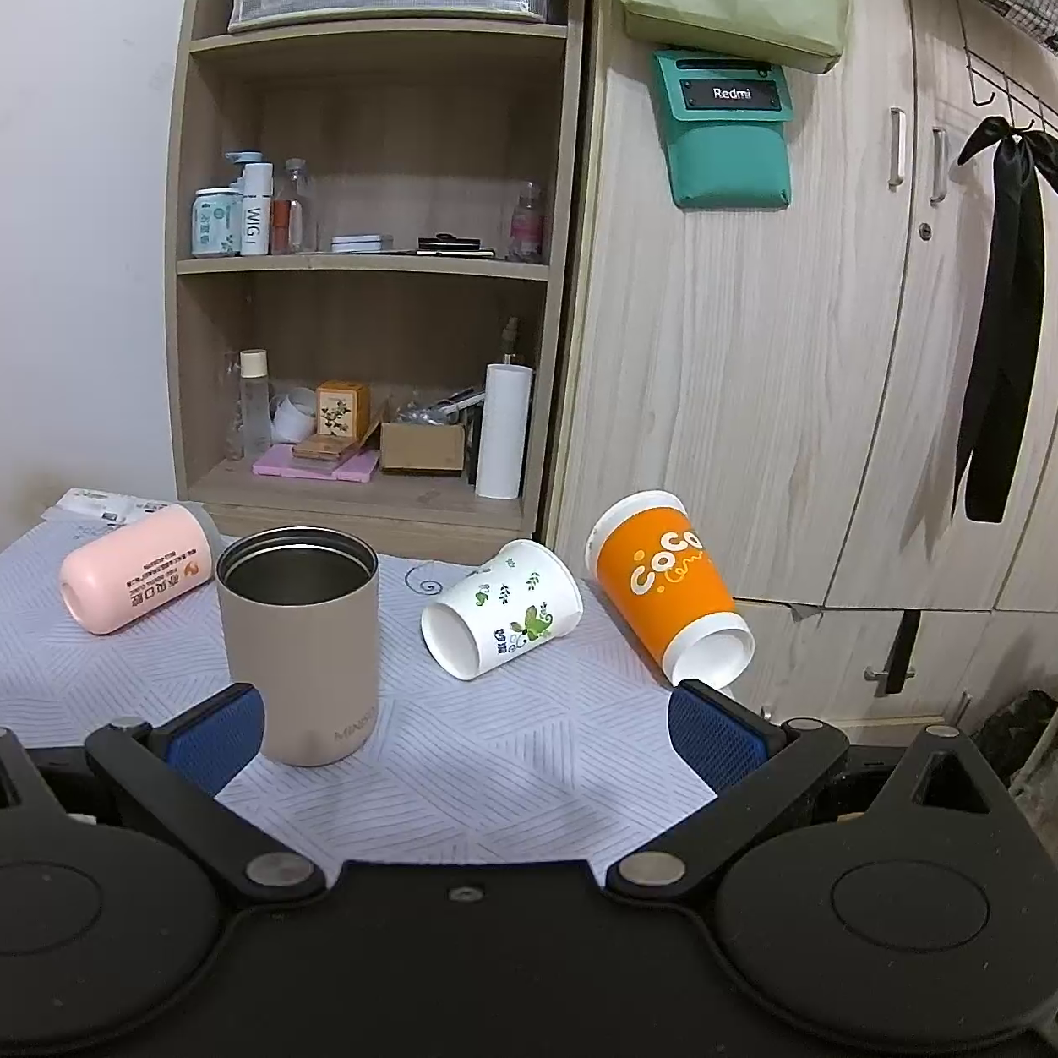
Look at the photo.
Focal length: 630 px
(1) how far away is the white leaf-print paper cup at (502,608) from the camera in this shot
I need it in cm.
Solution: 36.1 cm
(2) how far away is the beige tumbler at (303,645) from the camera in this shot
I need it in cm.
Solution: 25.8 cm
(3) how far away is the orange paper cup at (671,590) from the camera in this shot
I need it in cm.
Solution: 38.0 cm
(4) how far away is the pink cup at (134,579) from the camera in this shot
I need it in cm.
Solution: 36.7 cm
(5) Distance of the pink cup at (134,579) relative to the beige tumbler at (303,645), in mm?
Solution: 183 mm
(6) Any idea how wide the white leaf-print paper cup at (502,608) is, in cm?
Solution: 5.8 cm
